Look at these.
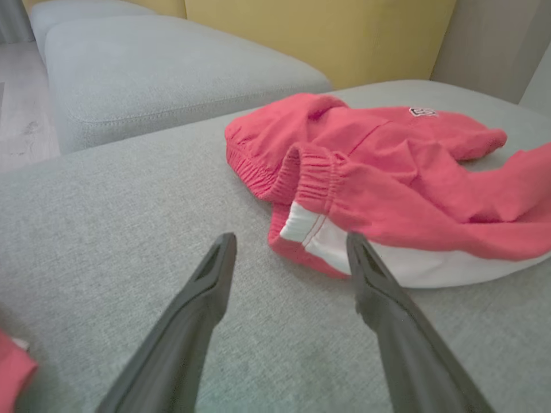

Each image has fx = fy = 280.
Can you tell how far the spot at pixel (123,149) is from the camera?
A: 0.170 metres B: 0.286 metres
B: 0.286 metres

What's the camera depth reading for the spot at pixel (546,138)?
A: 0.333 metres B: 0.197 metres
A: 0.333 metres

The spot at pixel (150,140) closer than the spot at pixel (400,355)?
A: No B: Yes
A: No

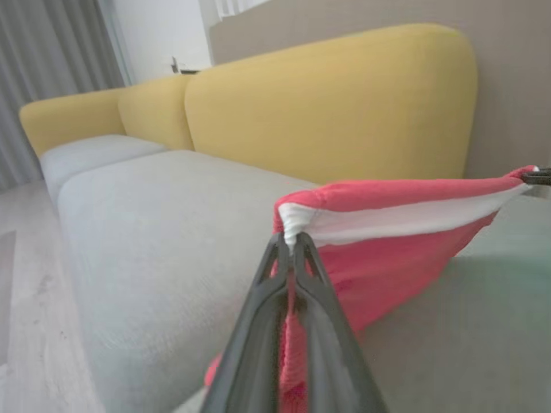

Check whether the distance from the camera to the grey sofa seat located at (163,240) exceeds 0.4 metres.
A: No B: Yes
B: Yes

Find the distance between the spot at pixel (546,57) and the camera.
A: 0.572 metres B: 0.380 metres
A: 0.572 metres

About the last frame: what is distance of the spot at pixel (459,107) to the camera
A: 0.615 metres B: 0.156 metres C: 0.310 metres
A: 0.615 metres

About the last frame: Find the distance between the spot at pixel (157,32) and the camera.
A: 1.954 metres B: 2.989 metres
A: 1.954 metres

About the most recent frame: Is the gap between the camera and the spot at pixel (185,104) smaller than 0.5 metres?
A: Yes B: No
B: No

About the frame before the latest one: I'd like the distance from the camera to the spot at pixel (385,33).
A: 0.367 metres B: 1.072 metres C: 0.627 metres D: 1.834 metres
C: 0.627 metres

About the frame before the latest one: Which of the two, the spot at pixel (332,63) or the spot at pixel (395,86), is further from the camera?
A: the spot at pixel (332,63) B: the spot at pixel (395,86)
A: the spot at pixel (332,63)

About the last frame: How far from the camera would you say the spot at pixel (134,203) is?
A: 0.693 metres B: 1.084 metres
A: 0.693 metres

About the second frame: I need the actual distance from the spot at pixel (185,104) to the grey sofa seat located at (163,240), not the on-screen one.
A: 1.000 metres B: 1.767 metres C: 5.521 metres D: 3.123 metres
A: 1.000 metres

